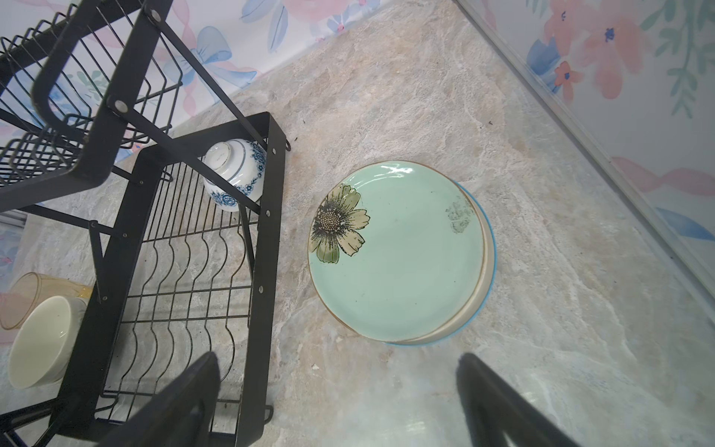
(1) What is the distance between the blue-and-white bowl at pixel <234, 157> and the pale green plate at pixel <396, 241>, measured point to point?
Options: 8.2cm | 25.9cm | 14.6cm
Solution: 25.9cm
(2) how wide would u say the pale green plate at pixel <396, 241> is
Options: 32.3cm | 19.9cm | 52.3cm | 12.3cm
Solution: 19.9cm
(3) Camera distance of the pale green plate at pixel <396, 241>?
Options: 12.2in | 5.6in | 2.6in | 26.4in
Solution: 12.2in
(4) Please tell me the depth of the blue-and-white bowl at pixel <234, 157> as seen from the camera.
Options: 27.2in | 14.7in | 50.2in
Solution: 14.7in
